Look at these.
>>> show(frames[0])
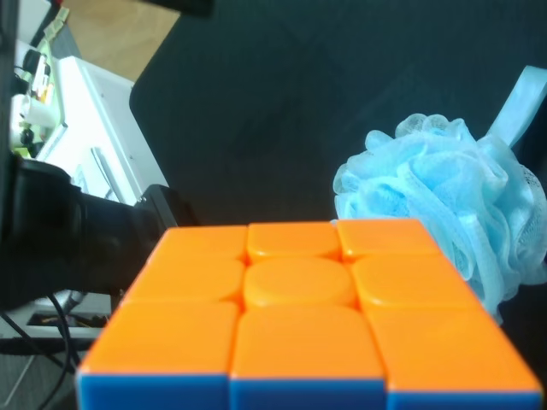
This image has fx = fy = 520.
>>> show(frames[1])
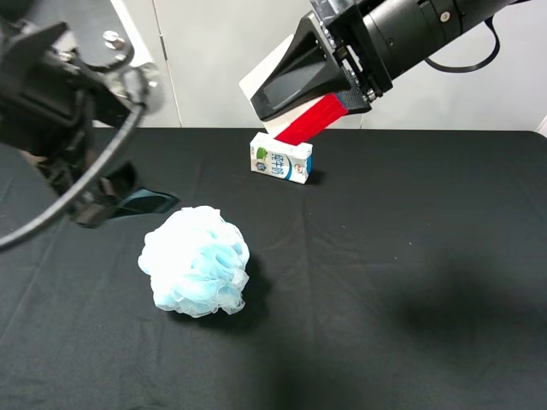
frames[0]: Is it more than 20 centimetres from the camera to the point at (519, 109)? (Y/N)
Y

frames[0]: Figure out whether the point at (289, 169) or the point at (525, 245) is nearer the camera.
the point at (525, 245)

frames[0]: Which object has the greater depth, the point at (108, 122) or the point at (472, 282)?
the point at (108, 122)

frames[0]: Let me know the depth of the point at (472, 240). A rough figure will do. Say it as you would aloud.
twenty-eight centimetres

